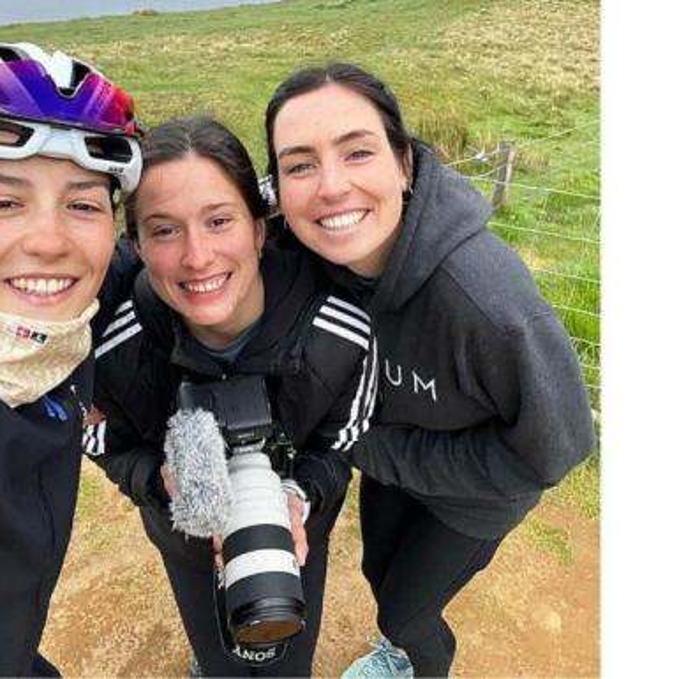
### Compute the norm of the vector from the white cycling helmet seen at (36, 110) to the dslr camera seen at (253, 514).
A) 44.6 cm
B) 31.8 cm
A)

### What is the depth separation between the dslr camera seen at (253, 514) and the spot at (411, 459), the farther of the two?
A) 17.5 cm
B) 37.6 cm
A)

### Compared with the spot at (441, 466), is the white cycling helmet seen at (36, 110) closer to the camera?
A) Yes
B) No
A)

